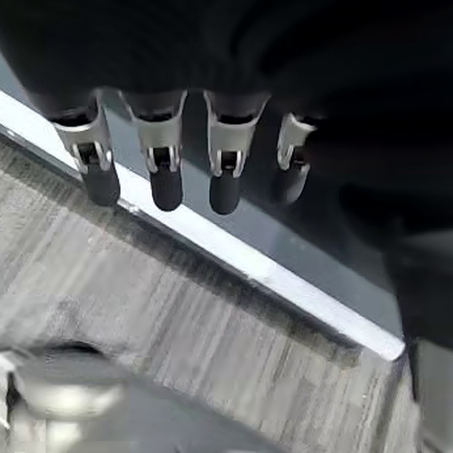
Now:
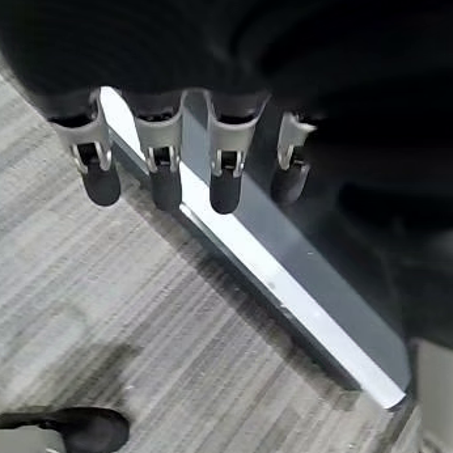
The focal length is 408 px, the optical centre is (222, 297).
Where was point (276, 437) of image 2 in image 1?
[299, 408]
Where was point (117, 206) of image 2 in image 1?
[99, 237]
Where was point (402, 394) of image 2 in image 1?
[402, 343]
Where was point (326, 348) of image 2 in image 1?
[330, 322]
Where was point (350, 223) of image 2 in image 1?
on the gripper
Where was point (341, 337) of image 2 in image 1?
[340, 308]
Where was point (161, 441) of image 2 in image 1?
hidden
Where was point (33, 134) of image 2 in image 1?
out of view
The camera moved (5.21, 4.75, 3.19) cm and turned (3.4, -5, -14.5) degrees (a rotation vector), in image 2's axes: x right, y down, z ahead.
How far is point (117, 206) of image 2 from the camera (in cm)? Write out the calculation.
In image 1: (99, 237)
Lens distortion: small
With the camera's turn undone = (99, 237) rotated by (-3.4, 5, 14.5) degrees = (153, 239)
Disparity in x = 153 - 117 = 36 px
Pixels from centre = 153 - 222 = -69 px
Depth = (focal length * move right - pixels from centre * move ahead) / disparity = (408 * 5.21 - (-69) * 3.19) / 36 = (2125.68 - (-220.11)) / 36 = 2345.79 / 36 = 65.2 cm
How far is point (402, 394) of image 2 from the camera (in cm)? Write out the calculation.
In image 1: (402, 343)
Lens distortion: small
With the camera's turn undone = (402, 343) rotated by (-3.4, 5, 14.5) degrees = (427, 421)
Disparity in y = 421 - 394 = 27 px
Pixels from centre = 421 - 297 = 124 px
Depth = (focal length * move down - pixels from centre * move ahead) / disparity = (408 * 4.75 - 124 * 3.19) / 27 = (1938 - 395.56) / 27 = 1542.44 / 27 = 57.1 cm
